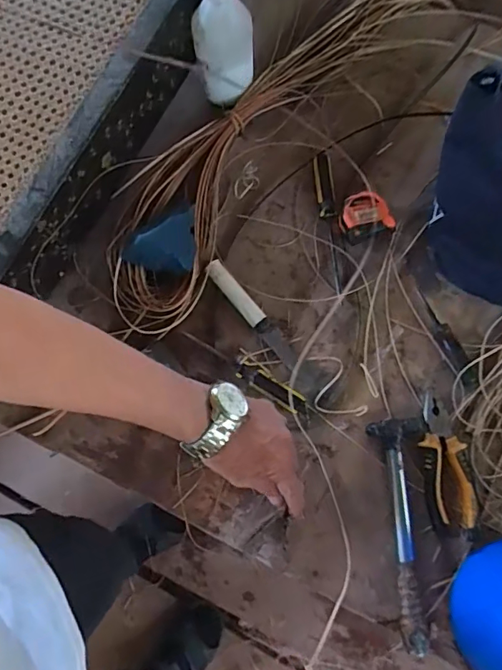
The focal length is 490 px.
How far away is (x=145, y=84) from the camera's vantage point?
58.1cm

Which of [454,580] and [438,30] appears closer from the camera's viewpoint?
[454,580]

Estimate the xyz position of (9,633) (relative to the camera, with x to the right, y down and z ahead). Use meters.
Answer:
(-0.179, 0.221, 0.364)

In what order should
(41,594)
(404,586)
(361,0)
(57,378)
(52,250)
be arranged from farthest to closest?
(361,0) → (52,250) → (404,586) → (41,594) → (57,378)

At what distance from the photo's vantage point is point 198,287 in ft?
1.963

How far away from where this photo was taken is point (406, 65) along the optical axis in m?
0.690

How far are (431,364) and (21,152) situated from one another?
525 millimetres

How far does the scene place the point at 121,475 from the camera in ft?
1.819

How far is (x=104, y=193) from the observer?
1.986ft

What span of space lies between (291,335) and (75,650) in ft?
1.300

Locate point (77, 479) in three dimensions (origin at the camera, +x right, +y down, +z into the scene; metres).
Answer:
(-0.426, 0.354, 1.201)

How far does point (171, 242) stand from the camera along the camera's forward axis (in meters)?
0.563

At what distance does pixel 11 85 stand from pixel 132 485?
470mm

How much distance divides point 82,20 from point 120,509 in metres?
1.006

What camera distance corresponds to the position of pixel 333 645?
3.596ft

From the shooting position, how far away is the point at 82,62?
1.823ft

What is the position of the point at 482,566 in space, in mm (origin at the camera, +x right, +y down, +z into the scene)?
(249, 249, 528)

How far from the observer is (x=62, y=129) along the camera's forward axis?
539 mm

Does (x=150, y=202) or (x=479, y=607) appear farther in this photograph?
(x=150, y=202)

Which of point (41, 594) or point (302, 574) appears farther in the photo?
point (302, 574)

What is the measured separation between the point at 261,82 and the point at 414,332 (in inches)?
15.30

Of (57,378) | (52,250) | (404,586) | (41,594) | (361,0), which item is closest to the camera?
(57,378)

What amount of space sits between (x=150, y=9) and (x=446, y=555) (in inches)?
27.33
